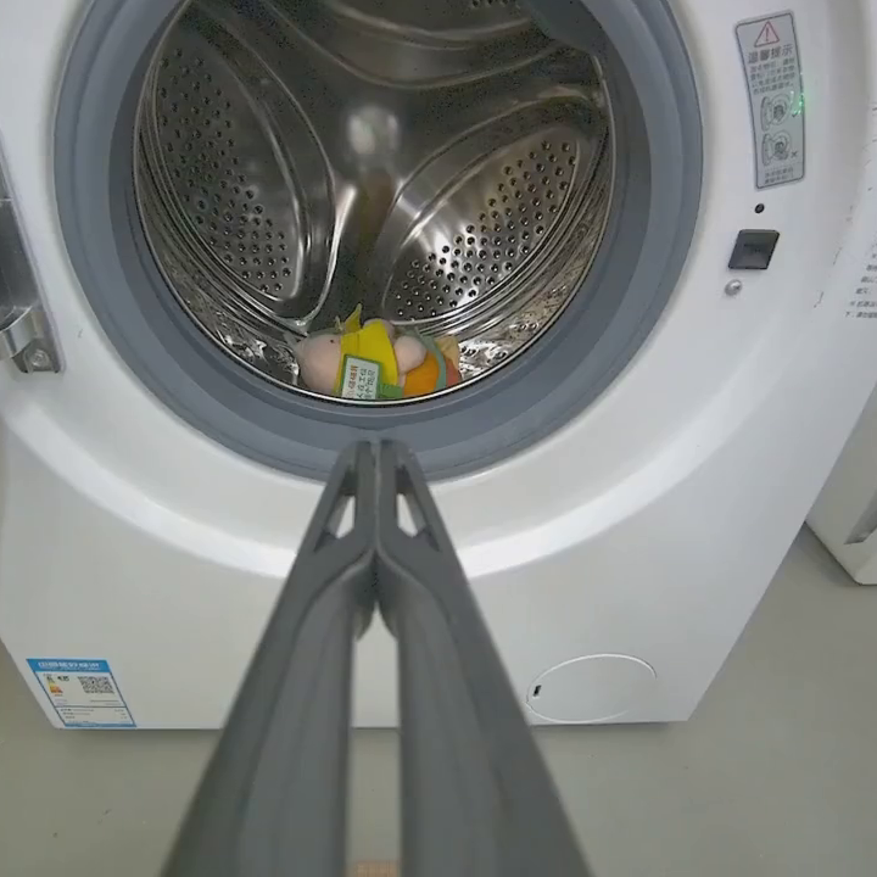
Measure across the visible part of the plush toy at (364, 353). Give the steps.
Actual size ≈ 16.1 cm
Opposite edges: (296, 353), (457, 353)
Size in the image = 457 - 296 = 161 px
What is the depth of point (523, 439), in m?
0.392
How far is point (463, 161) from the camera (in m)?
0.654
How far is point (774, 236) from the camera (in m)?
0.321
